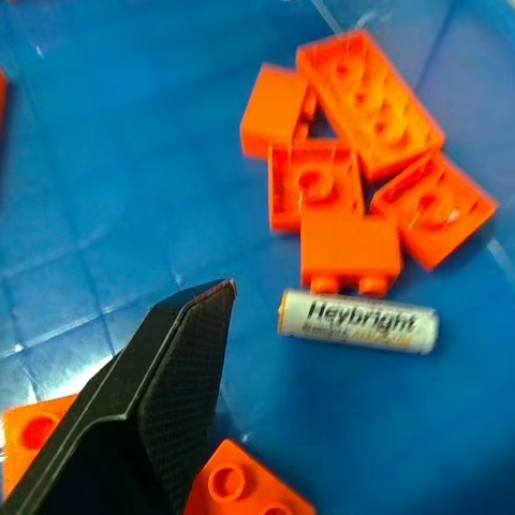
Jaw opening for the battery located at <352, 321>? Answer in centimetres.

Something like 1.4 cm.

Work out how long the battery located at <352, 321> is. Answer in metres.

Looks like 0.048 m.

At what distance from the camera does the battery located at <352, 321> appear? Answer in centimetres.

It's roughly 12.7 cm from the lens.

